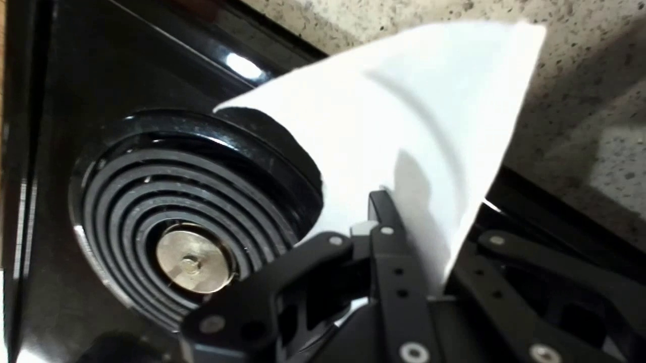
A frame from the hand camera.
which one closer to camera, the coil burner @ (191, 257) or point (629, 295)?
point (629, 295)

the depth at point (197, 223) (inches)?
10.7

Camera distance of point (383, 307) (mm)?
84

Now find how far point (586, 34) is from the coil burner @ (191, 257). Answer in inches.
11.6

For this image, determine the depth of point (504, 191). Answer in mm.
215

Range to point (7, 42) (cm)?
23.6

